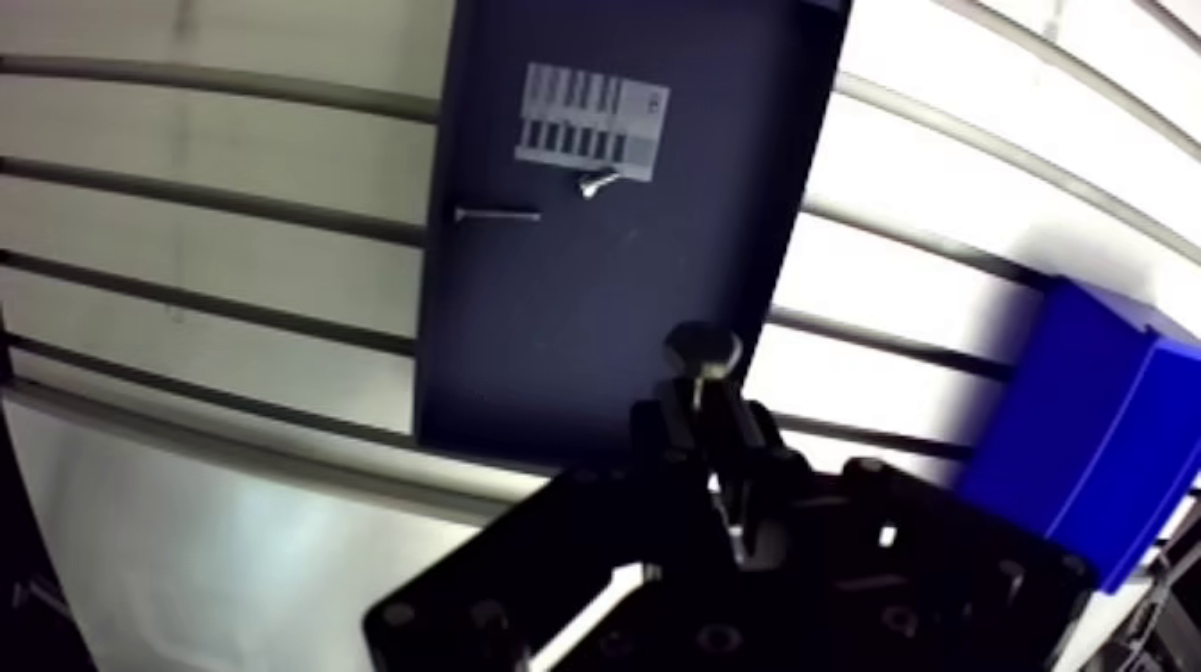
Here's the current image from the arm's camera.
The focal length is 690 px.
Give an estimate of the overall length of the barcode label.
5.0 cm
how far away is the thin pin at x=497, y=215 from the tabletop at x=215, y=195
12.4 cm
Find the depth of the barcode label.
23.5 cm
What is the distance between the camera and the thin pin?
24.6 cm
